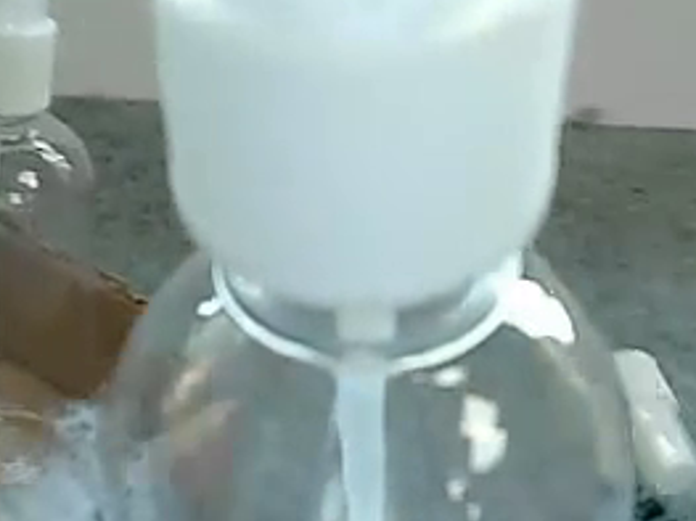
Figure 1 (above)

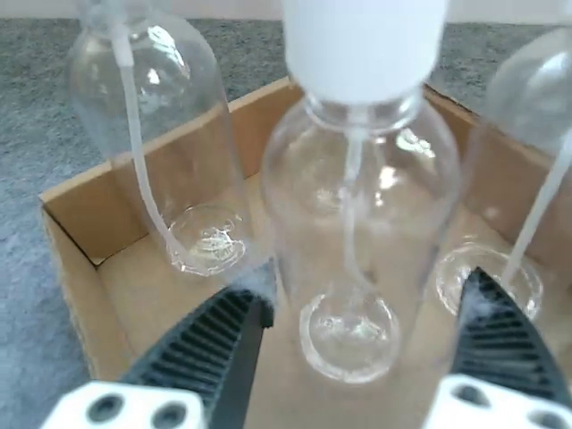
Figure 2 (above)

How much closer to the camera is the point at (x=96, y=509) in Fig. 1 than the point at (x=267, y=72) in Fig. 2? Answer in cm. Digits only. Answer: 15.4
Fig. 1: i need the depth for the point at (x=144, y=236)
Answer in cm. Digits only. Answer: 38.0
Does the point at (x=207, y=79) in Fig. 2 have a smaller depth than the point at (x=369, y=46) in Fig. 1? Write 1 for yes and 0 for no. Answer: 0
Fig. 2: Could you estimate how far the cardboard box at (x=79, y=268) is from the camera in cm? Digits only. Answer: 14.8
